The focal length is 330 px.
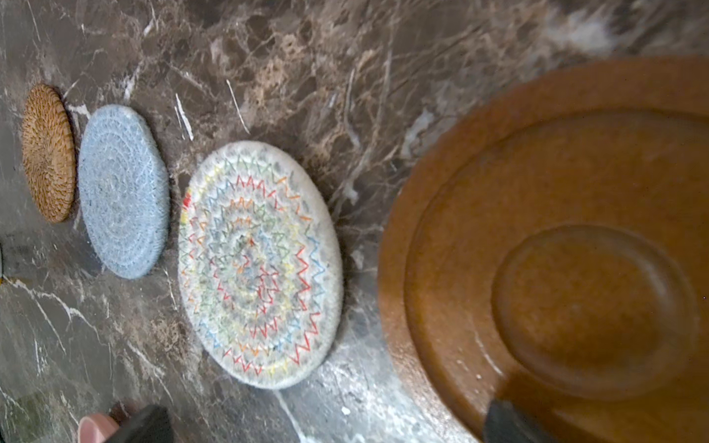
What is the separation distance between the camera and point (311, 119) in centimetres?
13.3

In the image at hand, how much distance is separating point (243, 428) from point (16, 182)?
0.36m

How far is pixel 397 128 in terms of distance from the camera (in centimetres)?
11.6

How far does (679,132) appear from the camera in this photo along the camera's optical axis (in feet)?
0.25

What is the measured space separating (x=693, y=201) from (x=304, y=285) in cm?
11.0

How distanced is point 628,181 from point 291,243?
0.10m

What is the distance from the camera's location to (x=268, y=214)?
0.14 m

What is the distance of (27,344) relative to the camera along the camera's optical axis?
0.36 m

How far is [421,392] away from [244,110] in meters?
0.13

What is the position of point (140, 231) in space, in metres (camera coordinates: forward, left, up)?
(0.193, 0.131, -0.006)

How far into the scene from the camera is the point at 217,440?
7.23 inches

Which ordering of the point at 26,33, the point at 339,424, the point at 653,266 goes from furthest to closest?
the point at 26,33 > the point at 339,424 > the point at 653,266

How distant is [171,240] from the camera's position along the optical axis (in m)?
0.19

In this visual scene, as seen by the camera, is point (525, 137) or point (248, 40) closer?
point (525, 137)

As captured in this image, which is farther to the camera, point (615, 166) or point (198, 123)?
point (198, 123)

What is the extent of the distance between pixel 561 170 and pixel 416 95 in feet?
0.16

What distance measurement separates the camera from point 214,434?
185mm

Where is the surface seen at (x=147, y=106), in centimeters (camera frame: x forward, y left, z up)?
(18.9, 12.2, 6.4)

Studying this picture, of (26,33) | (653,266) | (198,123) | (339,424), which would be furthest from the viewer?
(26,33)

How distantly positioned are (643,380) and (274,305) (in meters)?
0.12

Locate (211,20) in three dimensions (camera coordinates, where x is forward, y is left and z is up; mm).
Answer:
(156, 68, 90)

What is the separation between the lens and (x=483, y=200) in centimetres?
9.6

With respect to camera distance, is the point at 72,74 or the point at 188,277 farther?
the point at 72,74
